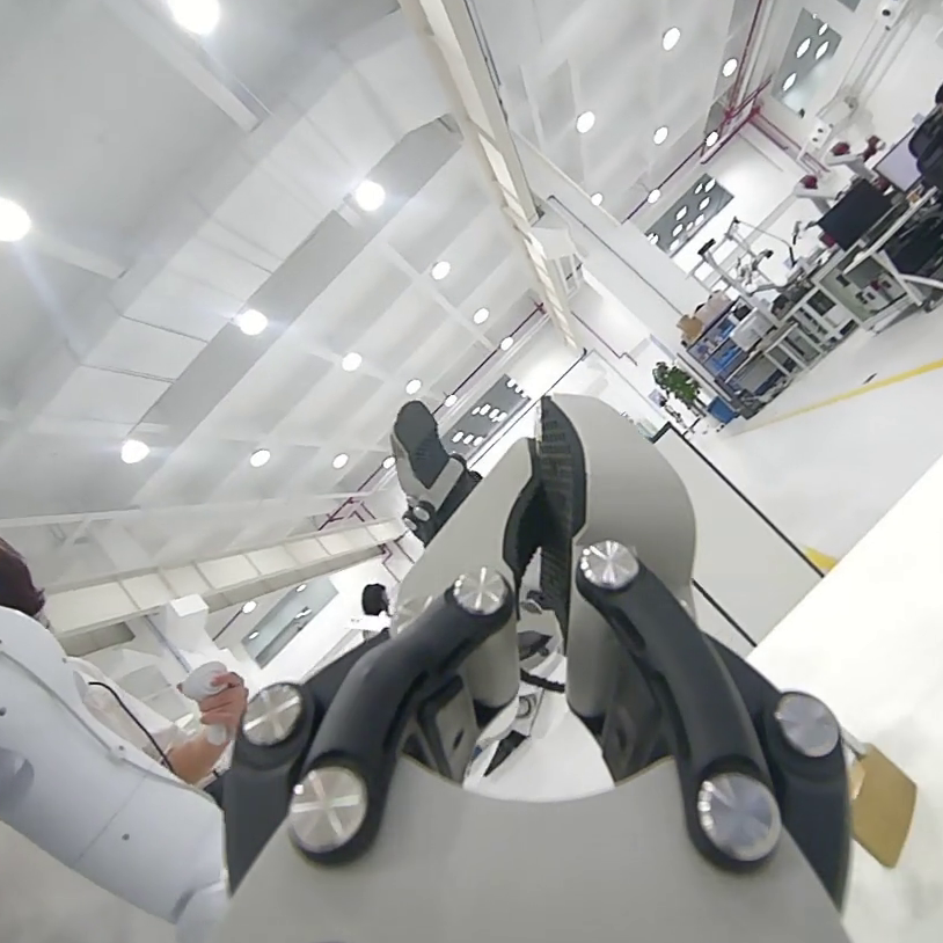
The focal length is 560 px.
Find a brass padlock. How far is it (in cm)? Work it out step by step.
Position in the image: (885, 802)
Edges: (878, 748), (889, 868)
Size in pixels = sqrt((889 - 878)^2 + (868 - 748)^2) = 121 px
Real size: about 5.4 cm
Depth = focal length * real size / size in pixels = 560 * 5.4 / 121 = 25.0 cm
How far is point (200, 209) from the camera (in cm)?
307.2
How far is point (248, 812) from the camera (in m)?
0.062
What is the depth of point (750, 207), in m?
6.119
